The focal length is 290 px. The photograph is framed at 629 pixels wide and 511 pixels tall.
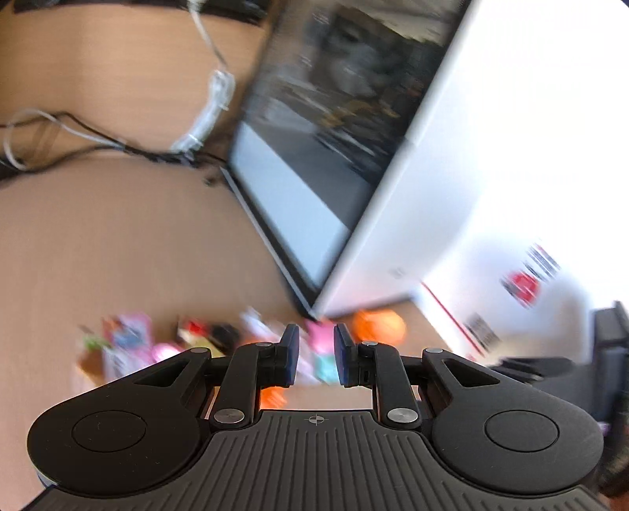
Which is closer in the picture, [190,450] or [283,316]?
[190,450]

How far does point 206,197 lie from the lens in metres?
0.46

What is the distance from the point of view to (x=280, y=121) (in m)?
0.35

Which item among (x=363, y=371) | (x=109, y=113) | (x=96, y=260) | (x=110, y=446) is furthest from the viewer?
(x=109, y=113)

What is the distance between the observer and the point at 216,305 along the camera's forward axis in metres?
0.31

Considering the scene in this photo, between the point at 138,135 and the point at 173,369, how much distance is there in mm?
569

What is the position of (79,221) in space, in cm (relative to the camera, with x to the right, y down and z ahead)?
(-32.0, -5.7, 29.3)

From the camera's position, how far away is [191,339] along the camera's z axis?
0.745ft

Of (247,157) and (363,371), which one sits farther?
(247,157)

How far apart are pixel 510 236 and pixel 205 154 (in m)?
0.56

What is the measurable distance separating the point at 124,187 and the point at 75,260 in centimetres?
18.0

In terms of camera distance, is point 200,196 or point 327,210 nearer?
point 327,210

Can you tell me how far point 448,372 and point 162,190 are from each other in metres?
0.48

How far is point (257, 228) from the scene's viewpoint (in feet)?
1.38

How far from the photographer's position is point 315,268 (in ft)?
1.03

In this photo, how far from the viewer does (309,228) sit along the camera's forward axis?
31.8 cm

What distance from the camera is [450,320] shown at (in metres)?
0.40

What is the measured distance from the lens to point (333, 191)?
283mm

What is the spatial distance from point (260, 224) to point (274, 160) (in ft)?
0.30

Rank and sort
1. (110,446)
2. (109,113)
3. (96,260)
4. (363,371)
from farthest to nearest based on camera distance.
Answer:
(109,113) > (96,260) > (363,371) > (110,446)

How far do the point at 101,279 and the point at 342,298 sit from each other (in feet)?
0.90

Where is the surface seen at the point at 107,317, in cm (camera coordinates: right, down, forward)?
(-20.7, 5.3, 23.2)

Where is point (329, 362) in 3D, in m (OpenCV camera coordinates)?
(0.013, 0.095, 0.272)
